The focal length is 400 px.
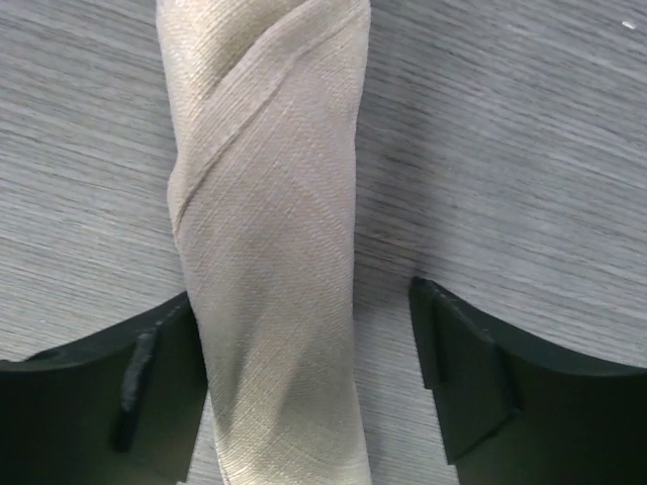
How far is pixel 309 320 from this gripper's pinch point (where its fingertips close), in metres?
0.035

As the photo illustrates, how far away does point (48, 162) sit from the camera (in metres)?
0.135

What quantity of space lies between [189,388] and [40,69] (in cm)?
11.0

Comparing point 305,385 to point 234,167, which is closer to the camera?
point 234,167

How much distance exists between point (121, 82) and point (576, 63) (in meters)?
0.143

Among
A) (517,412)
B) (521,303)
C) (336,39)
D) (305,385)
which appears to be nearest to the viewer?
(517,412)

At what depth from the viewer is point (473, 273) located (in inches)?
5.84

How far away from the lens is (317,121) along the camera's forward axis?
0.329ft

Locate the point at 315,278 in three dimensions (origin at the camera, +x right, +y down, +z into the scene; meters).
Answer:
(-0.003, 0.010, 0.112)

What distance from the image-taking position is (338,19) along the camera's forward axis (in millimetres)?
96

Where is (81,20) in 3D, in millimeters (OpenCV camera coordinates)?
(-74, -67, 119)

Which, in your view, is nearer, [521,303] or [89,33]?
[89,33]

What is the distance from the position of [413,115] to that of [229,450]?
4.76 inches

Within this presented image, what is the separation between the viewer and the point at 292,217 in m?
0.105

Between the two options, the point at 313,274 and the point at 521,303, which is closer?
the point at 313,274

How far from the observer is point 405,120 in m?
0.129

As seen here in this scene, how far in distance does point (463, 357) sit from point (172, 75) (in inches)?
4.10

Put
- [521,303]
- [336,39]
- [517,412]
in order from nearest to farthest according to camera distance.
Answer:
[517,412], [336,39], [521,303]

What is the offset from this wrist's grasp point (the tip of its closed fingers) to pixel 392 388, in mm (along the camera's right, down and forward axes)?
(32, 45, 19)

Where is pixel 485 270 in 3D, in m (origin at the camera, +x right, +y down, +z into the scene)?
(0.060, 0.011, 0.148)

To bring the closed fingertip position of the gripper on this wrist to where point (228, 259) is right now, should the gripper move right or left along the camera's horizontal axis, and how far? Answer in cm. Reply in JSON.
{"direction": "left", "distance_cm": 2.3}

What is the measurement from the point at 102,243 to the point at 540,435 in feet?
0.481

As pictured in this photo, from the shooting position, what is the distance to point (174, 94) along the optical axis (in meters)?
0.101

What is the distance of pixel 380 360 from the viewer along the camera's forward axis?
0.535 ft

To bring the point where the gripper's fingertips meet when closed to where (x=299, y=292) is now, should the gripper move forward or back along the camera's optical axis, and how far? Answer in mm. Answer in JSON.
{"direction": "back", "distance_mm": 38}

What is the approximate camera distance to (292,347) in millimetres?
115
